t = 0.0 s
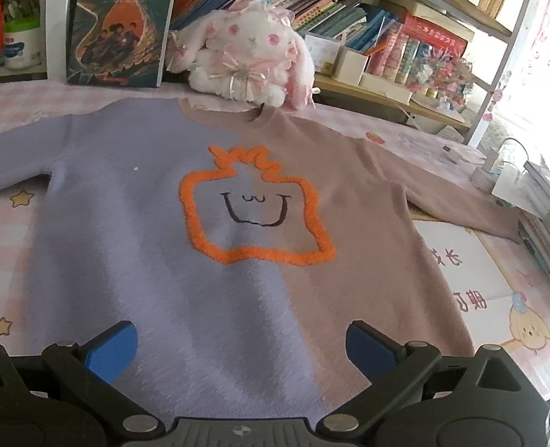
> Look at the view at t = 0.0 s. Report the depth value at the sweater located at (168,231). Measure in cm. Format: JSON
{"result_cm": 27.1}
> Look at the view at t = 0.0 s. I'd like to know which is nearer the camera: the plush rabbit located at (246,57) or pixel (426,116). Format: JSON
{"result": "plush rabbit located at (246,57)"}
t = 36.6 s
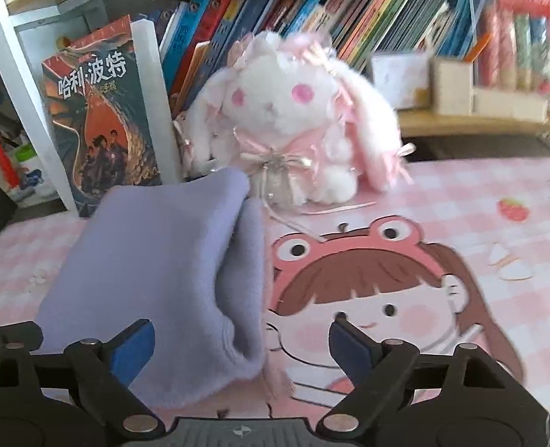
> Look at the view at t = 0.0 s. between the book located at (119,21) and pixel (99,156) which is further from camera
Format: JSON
{"result": "book located at (119,21)"}
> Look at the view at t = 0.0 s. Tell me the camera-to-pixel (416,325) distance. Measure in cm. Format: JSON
{"result_cm": 27.1}
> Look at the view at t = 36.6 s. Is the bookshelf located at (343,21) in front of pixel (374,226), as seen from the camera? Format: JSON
{"result": false}
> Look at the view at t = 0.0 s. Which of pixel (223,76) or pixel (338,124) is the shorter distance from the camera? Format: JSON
{"result": "pixel (223,76)"}
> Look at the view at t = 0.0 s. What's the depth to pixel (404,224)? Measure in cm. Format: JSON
{"result_cm": 37.7}
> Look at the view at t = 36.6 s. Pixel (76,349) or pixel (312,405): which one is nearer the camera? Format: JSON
{"result": "pixel (76,349)"}
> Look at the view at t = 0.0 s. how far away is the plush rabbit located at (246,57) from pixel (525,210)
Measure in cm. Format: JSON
{"result_cm": 52.1}
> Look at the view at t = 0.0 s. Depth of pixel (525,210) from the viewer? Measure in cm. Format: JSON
{"result_cm": 46.9}
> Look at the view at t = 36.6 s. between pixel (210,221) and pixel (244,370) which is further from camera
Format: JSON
{"result": "pixel (210,221)"}
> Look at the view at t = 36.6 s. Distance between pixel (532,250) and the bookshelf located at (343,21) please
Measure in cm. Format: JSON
{"result_cm": 34.6}
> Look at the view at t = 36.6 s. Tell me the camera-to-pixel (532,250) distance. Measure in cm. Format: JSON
{"result_cm": 24.8}
